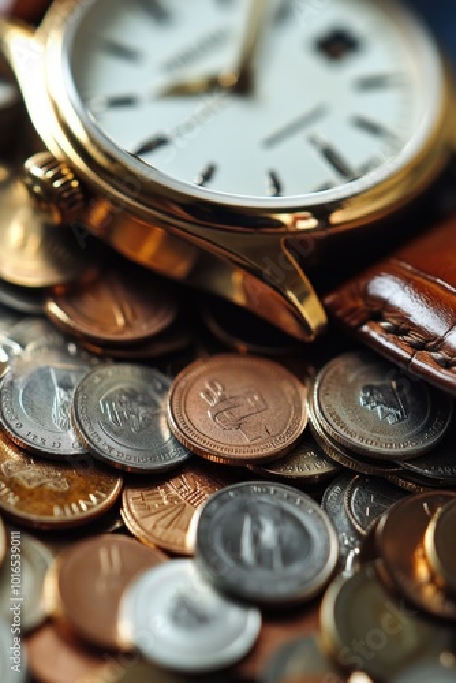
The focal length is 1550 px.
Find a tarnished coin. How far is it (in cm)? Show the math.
Pixel: (236, 409)
Edge pixels: (168, 403), (306, 414)
Apparent size = √((306 − 168)² + (414 − 403)²) = 138 px
True size ≈ 1.7 cm
Distance from the camera = focal length × true size / apparent size = 1550 × 1.7 / 138 = 19.1 cm
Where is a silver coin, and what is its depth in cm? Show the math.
Pixel: (266, 542)
Edge pixels: (198, 521), (335, 564)
Apparent size = √((335 − 198)² + (564 − 521)²) = 144 px
True size ≈ 1.7 cm
Distance from the camera = focal length × true size / apparent size = 1550 × 1.7 / 144 = 18.3 cm
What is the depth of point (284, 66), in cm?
21.9
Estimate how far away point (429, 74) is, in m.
0.217
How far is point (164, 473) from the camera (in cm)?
19.1
